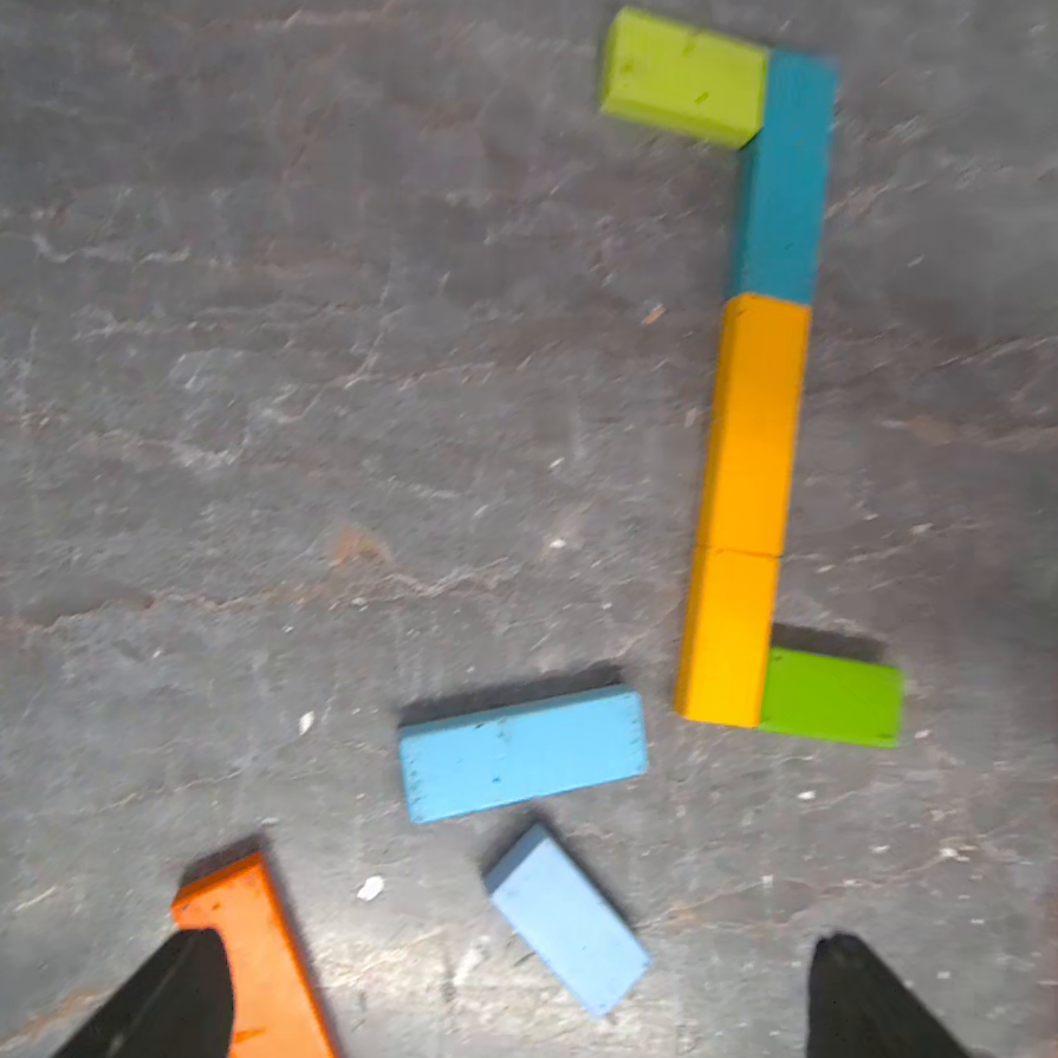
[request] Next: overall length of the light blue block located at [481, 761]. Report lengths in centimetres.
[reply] About 8.7 centimetres
